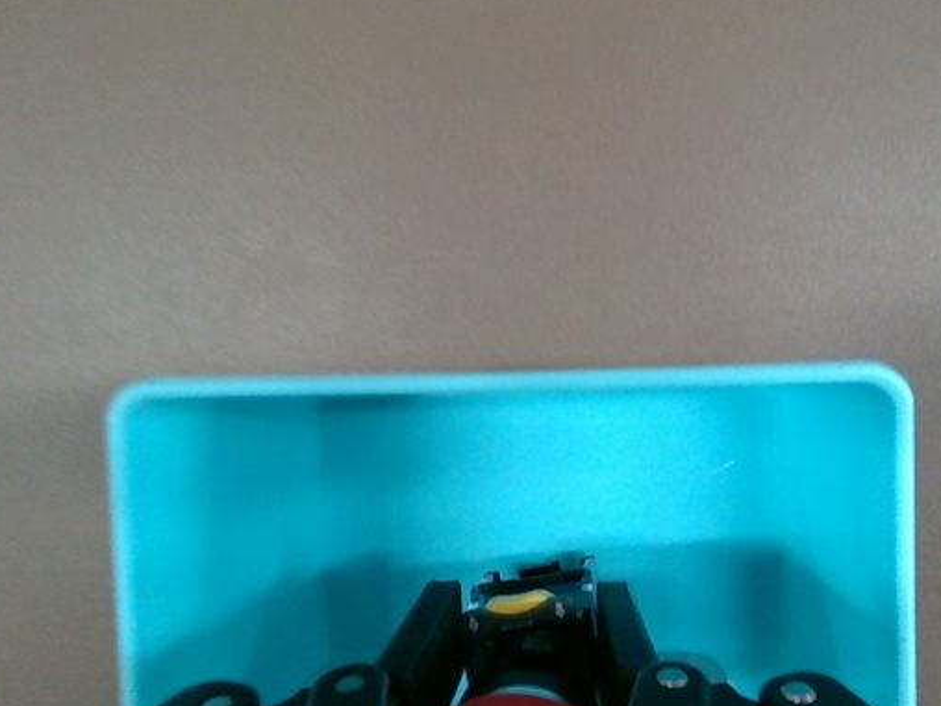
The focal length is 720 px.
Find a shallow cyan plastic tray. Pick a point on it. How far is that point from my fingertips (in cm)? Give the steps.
Where the fingertips would meet: pixel (529, 622), depth ~ 16.4 cm
Shallow cyan plastic tray: pixel (291, 508), depth ~ 18.2 cm
Forward = object depth - fingertip depth = 18.2 - 16.4 = 1.8 cm
Right of the fingertips ~ -6.2 cm
Down from the fingertips ~ -2.2 cm
Distance = sqrt(forward**2 + right**2 + down**2) = sqrt(1.8**2 + (-6.2)**2 + (-2.2)**2) = 6.8 cm
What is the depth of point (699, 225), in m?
0.190
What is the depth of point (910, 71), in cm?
18.6
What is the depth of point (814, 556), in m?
0.174
